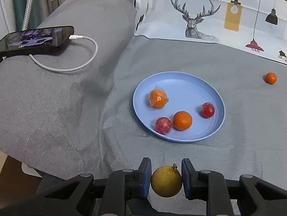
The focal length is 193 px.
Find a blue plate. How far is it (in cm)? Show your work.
Pixel: (206, 134)
Endpoints: (133, 95), (224, 118)
Size in pixels = sqrt((224 - 133)**2 + (118 - 95)**2) = 94 px
Actual size ~ 19.8 cm
Depth = focal length * actual size / size in pixels = 193 * 19.8 / 94 = 40.7 cm
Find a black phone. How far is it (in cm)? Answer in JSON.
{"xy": [35, 40], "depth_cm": 25.0}
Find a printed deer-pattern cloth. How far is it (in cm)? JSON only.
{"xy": [199, 17], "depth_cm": 66.0}
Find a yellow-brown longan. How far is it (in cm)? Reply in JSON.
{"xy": [166, 181], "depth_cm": 12.1}
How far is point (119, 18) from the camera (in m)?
0.411
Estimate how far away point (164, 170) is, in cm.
12.6
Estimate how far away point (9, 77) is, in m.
0.208
